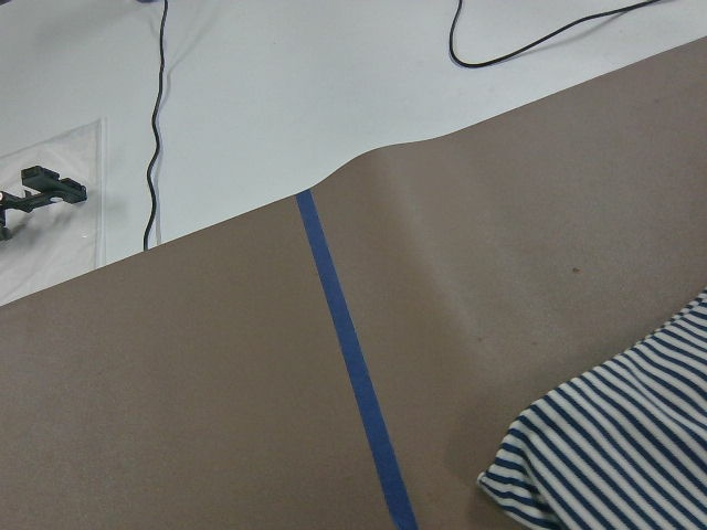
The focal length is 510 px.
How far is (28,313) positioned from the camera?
330 mm

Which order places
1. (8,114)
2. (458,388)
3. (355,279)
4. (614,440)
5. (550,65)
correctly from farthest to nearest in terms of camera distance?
(8,114), (550,65), (355,279), (458,388), (614,440)

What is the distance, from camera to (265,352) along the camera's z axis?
0.910 ft

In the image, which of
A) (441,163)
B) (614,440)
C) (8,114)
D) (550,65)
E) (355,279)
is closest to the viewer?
(614,440)

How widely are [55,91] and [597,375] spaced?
691mm

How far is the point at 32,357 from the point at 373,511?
0.749 feet

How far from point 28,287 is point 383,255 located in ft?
1.251

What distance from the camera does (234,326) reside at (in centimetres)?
29.0

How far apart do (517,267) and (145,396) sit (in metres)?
0.212

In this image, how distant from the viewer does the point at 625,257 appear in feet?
0.844

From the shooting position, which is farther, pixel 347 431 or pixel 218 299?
pixel 218 299

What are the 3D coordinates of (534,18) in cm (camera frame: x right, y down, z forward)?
(18.1, -25.1, 51.5)

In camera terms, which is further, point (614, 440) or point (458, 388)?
point (458, 388)

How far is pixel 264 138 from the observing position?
516 mm

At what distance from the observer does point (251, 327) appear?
287 mm

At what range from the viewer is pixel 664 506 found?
199 millimetres

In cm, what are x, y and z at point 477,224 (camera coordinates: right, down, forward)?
(6.9, -2.4, 28.6)

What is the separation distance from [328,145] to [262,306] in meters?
0.245

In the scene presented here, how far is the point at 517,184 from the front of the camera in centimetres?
29.3

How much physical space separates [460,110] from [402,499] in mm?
360

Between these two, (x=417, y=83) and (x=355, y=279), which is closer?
(x=355, y=279)

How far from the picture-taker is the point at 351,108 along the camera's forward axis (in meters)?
0.509

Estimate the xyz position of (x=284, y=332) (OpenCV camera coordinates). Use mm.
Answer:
(-38, 35, 280)
